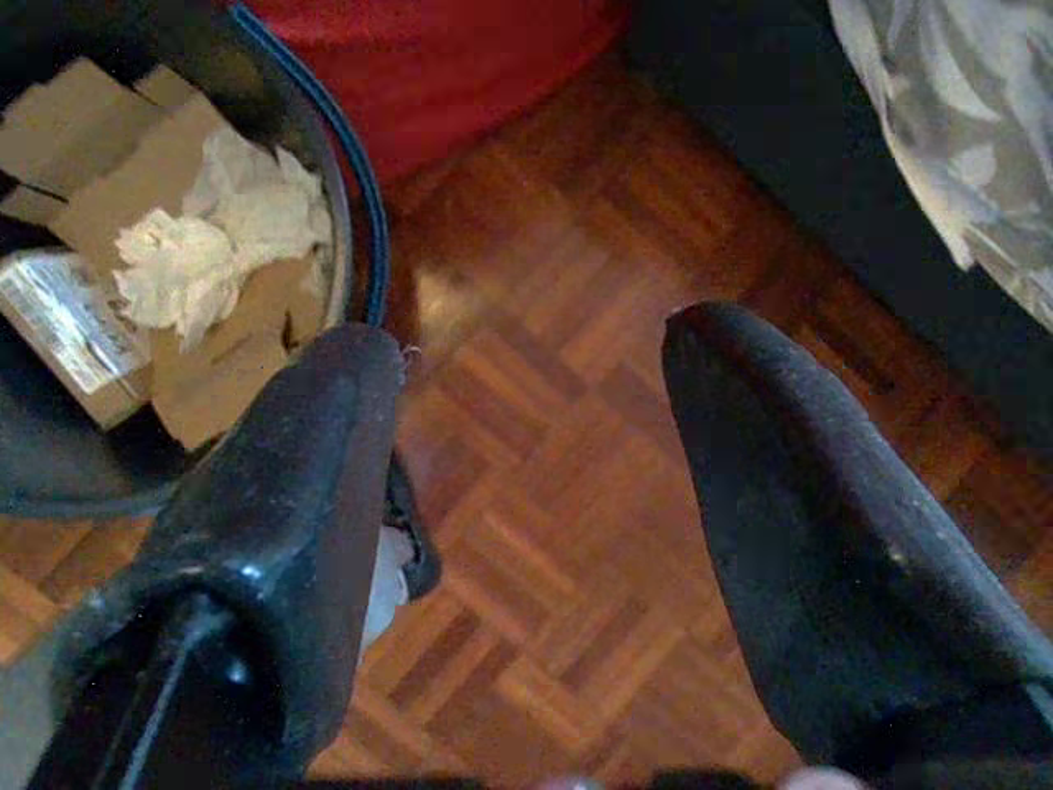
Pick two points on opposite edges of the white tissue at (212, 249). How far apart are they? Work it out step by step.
Real size: about 15.9 cm
Endpoints: (143, 324), (297, 159)
Size in the image = sqrt((297 - 143)^2 + (324 - 159)^2) = 226 px
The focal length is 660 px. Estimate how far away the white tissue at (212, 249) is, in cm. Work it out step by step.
Depth = focal length * real size / size in the image = 660 * 15.9 / 226 = 46.4 cm
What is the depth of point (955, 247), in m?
0.422
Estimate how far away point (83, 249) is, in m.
0.452
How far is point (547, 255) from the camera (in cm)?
64.6
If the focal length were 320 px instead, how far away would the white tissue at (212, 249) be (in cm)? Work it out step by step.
Depth = focal length * real size / size in the image = 320 * 15.9 / 226 = 22.5 cm
